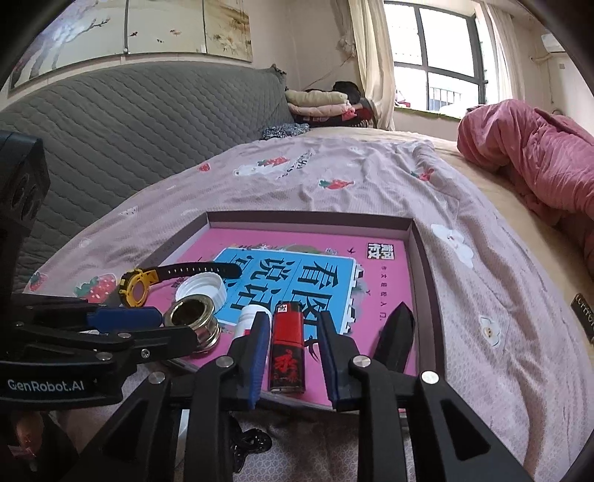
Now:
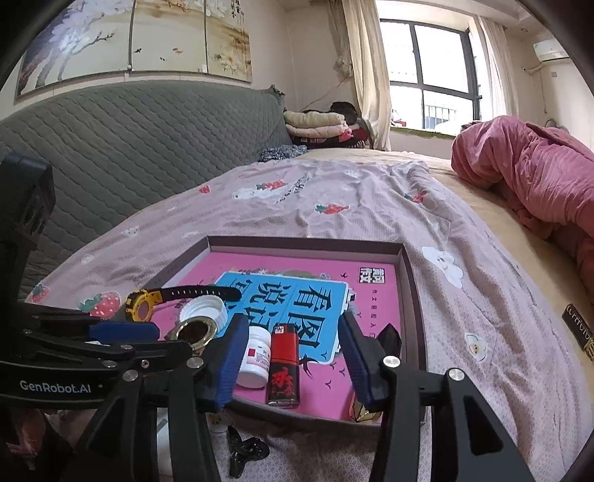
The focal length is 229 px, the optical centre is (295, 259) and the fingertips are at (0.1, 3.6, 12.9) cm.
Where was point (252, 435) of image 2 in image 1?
[253, 426]
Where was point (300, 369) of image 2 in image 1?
[306, 351]
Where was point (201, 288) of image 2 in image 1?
[199, 265]
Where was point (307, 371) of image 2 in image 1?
[313, 354]
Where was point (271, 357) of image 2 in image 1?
[274, 338]
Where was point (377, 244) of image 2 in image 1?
[386, 219]
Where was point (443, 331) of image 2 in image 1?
[456, 312]
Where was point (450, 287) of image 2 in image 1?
[462, 266]
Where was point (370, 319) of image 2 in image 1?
[380, 297]
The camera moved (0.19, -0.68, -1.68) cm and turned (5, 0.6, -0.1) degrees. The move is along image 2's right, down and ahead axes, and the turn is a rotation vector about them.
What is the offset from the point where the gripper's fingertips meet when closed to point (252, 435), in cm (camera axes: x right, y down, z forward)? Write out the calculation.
Same point in image 1: (253, 426)
Lens distortion: too large to triangulate
Depth by eye ~ 12.7 cm
Right of the camera ~ -3.1 cm
Down from the camera ~ 12.8 cm
Offset = (right, down, depth) - fingertips = (-3.1, 12.8, 12.7) - (0.1, 3.6, 12.9) = (-3.2, 9.2, -0.2) cm
Between the fingers? no
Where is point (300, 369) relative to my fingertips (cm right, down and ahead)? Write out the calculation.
Same point in image 1: (306, 351)
Lens distortion: small
Corrected for the turn = (306, 351) rotated by (-5, -0.6, 0.1) degrees = (304, 375)
Disparity in y = 375 - 369 = 6 px, too small to triangulate
Depth by eye ~ 17.0 cm
Right of the camera ~ 0.5 cm
Down from the camera ~ 8.9 cm
Offset = (right, down, depth) - fingertips = (0.5, 8.9, 17.0) - (0.1, 3.6, 12.9) = (0.4, 5.3, 4.1) cm
Between the fingers? no
